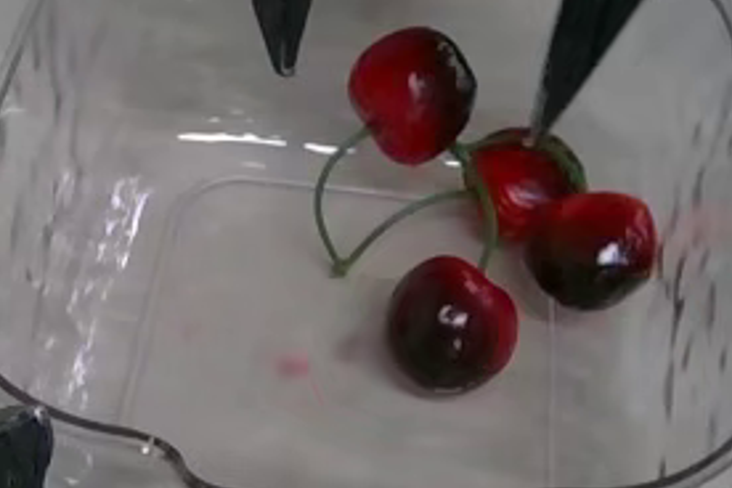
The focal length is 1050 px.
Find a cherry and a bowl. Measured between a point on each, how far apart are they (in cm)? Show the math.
Cherry: pixel (452, 324), depth ~ 23.8 cm
Bowl: pixel (133, 285), depth ~ 26.9 cm
Gap in the image plane ~ 7.9 cm
Depth gap = 26.9 - 23.8 = 3.1 cm
Total distance = sqrt(gap in the image plane**2 + depth gap**2) = sqrt(7.9**2 + 3.1**2) = 8.5 cm
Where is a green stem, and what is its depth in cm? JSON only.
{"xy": [340, 269], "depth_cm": 27.4}
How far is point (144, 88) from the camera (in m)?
0.299
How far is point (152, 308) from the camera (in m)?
0.266
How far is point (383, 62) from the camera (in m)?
0.259
